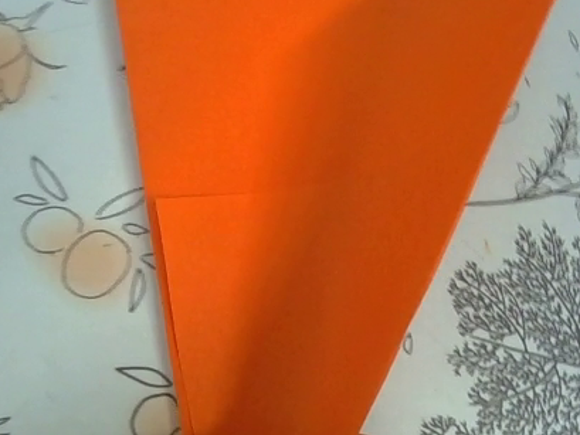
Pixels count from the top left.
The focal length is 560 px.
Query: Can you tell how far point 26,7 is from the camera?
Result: 11.4 cm
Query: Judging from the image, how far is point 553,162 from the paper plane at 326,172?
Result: 6.1 cm
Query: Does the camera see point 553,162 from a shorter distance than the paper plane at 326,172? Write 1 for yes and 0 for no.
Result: 0
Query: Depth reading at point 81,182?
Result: 10.4 cm
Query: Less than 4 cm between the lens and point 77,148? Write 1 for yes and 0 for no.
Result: 0
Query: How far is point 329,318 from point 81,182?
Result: 5.2 cm
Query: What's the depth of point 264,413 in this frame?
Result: 9.3 cm
